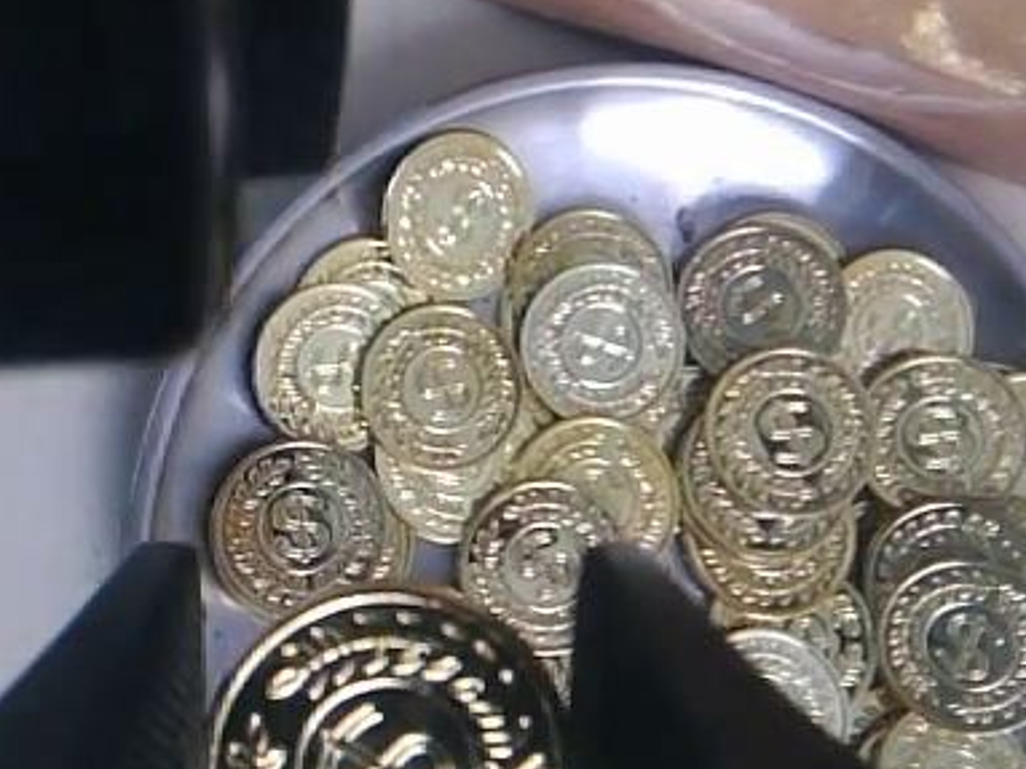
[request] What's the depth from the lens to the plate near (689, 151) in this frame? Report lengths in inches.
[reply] 11.1 inches
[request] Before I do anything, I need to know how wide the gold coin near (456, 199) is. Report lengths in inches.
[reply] 1.3 inches
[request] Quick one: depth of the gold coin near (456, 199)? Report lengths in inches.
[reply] 10.8 inches
